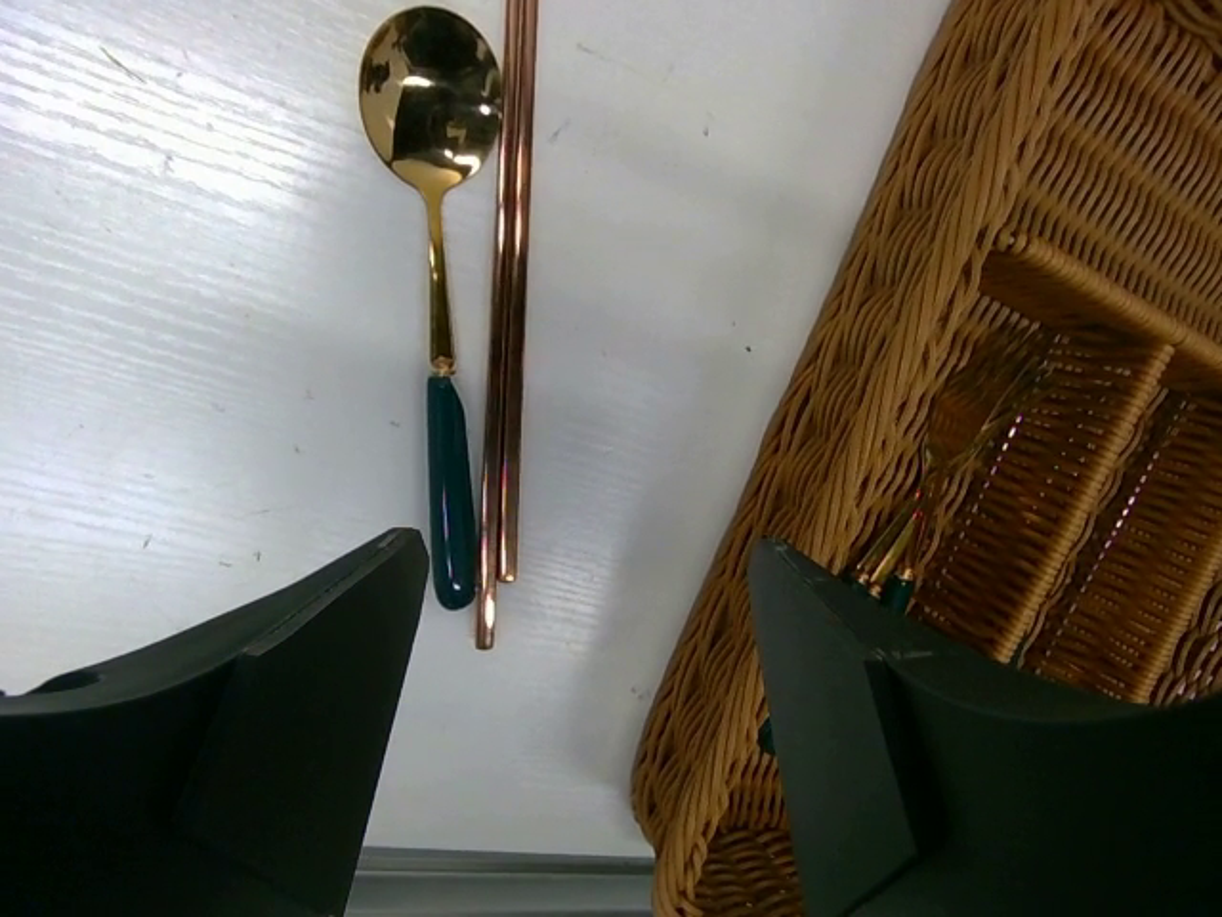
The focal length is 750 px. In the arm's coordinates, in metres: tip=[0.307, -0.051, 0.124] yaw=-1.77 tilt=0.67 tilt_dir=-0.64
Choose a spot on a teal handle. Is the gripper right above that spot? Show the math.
Teal handle: at (451, 507)
Spot straight below the gripper: (489, 427)
Error right in the picture ≈ -0.014 m
Error up in the picture ≈ -0.025 m
Picture right, in the arm's axes = (cos(yaw), sin(yaw)) = (cos(-1.77), sin(-1.77)) = (-0.198, -0.980)
Picture up, in the arm's axes = (-sin(yaw), cos(yaw)) = (0.980, -0.198)
Move = error right * picture right + error up * picture up = -0.014 * (-0.198, -0.980) + (-0.025) * (0.980, -0.198) = (-0.022, 0.019) m
Goal = tip + move = (0.307, -0.051) + (-0.022, 0.019) = (0.285, -0.032) m
Distance to move = sqrt((-0.022)^2 + 0.019^2) = 0.029 m
Lined up (within 0.02 m)? 0.029 >= 0.02, so no
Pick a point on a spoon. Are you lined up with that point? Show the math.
Spoon: at (430, 77)
Spot straight below the gripper: (489, 427)
Error right in the picture ≈ -0.016 m
Error up in the picture ≈ 0.099 m
Picture right, in the arm's axes = (cos(yaw), sin(yaw)) = (cos(-1.77), sin(-1.77)) = (-0.198, -0.980)
Picture up, in the arm's axes = (-sin(yaw), cos(yaw)) = (0.980, -0.198)
Move = error right * picture right + error up * picture up = -0.016 * (-0.198, -0.980) + 0.099 * (0.980, -0.198) = (0.100, -0.004) m
Goal = tip + move = (0.307, -0.051) + (0.100, -0.004) = (0.407, -0.055) m
Distance to move = sqrt(0.100^2 + (-0.004)^2) = 0.100 m
Lined up (within 0.02 m)? 0.100 >= 0.02, so no
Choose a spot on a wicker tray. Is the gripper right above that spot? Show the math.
Wicker tray: at (1045, 201)
Spot straight below the gripper: (489, 427)
Error right in the picture ≈ 0.214 m
Error up in the picture ≈ 0.076 m
Picture right, in the arm's axes = (cos(yaw), sin(yaw)) = (cos(-1.77), sin(-1.77)) = (-0.198, -0.980)
Picture up, in the arm's axes = (-sin(yaw), cos(yaw)) = (0.980, -0.198)
Move = error right * picture right + error up * picture up = 0.214 * (-0.198, -0.980) + 0.076 * (0.980, -0.198) = (0.032, -0.225) m
Goal = tip + move = (0.307, -0.051) + (0.032, -0.225) = (0.339, -0.276) m
Distance to move = sqrt(0.032^2 + (-0.225)^2) = 0.227 m
Lined up (within 0.02 m)? 0.227 >= 0.02, so no
